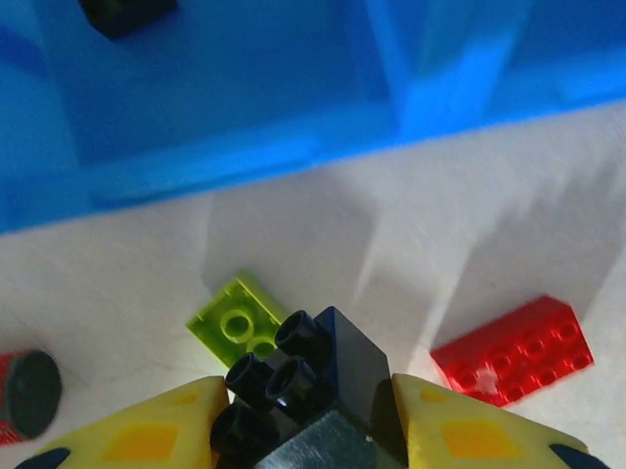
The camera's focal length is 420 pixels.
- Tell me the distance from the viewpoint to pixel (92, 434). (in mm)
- 65 millimetres
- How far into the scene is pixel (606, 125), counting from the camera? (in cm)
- 19.4 centimetres
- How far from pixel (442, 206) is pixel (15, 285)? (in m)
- 0.201 metres
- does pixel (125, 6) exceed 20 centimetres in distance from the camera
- No
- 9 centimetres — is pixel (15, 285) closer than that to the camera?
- No
